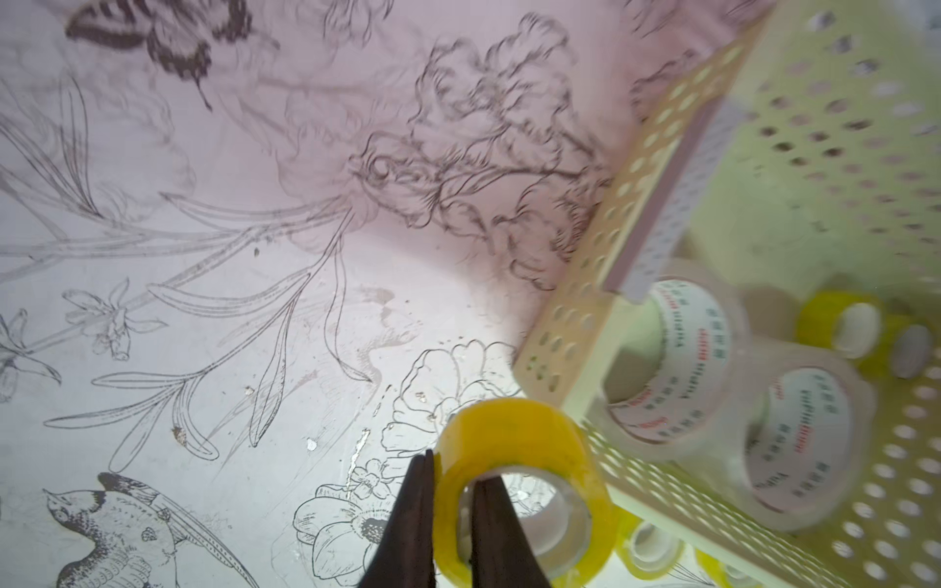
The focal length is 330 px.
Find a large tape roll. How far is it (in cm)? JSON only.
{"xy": [782, 464], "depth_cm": 21.3}
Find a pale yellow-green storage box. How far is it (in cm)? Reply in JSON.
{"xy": [818, 211], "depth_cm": 21.9}
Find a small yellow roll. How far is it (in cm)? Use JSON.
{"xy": [648, 550], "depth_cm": 22.3}
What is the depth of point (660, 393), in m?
0.202
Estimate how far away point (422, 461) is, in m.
0.079
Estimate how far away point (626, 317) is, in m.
0.122
